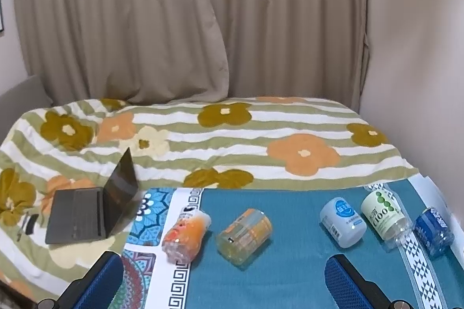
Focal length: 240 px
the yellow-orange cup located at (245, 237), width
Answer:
59 millimetres
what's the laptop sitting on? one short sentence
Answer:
The laptop is on the flowered quilt.
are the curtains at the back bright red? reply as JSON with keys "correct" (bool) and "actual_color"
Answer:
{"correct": false, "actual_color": "beige-brown"}
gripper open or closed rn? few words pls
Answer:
Open, jaws wide apart
